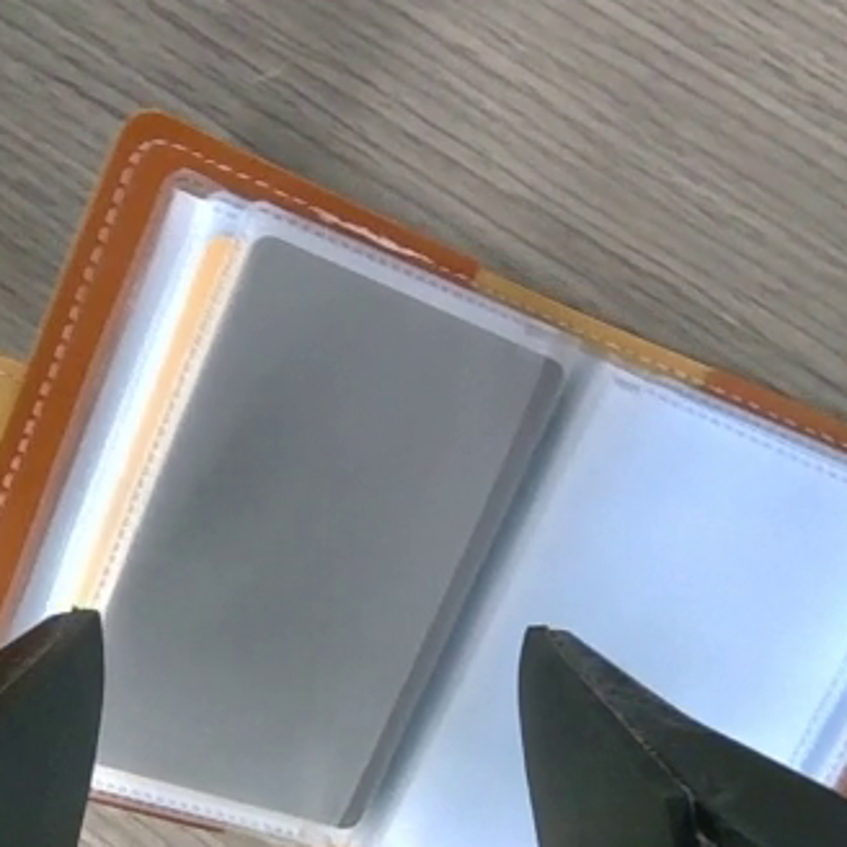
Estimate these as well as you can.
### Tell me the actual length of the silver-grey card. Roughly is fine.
3 inches

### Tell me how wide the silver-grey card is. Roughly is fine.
2 inches

